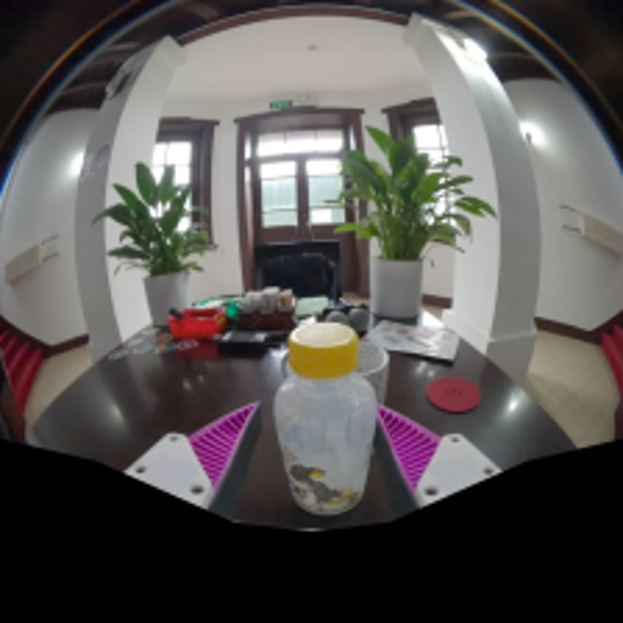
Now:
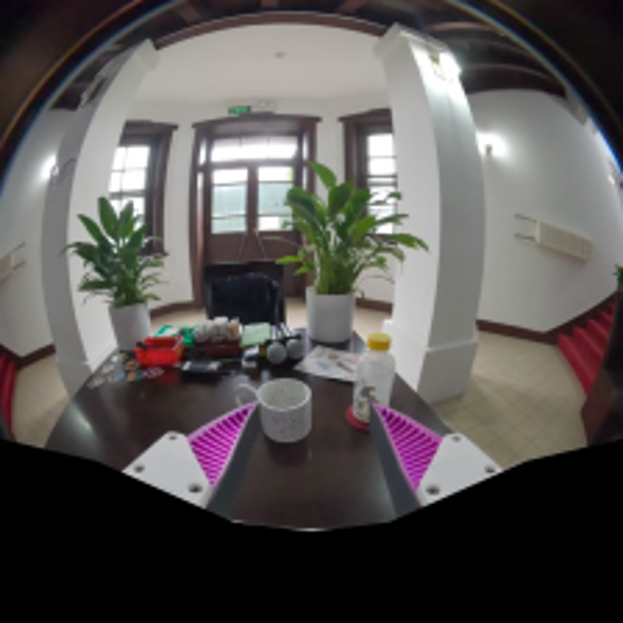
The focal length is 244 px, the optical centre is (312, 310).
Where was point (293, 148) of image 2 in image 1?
[340, 141]
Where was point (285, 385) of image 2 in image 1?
hidden
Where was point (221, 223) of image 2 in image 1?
[271, 218]
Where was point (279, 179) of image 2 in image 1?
[328, 173]
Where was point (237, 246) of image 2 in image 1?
[289, 240]
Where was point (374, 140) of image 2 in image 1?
[419, 132]
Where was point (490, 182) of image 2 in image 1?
[534, 172]
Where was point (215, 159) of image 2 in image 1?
[261, 154]
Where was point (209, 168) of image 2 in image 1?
[256, 162]
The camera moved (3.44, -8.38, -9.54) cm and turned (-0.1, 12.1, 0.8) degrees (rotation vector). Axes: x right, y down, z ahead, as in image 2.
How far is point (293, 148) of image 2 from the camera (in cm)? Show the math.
Same point in image 1: (340, 141)
Lens distortion: too large to triangulate
Depth ≈ 326.4 cm
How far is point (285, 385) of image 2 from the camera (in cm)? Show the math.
Same point in image 1: hidden, so can't triangulate
Depth ≈ 43.0 cm
